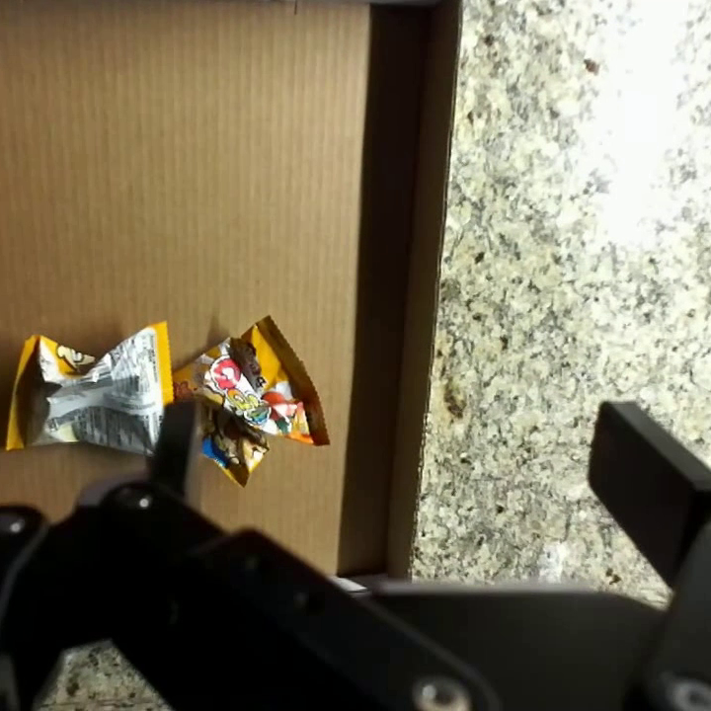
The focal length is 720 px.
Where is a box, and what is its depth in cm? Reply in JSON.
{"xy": [131, 164], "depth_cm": 42.9}
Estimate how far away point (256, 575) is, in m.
0.090
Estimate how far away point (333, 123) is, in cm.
44.1
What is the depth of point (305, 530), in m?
0.520
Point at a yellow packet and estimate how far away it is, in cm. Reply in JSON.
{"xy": [88, 398], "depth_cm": 45.4}
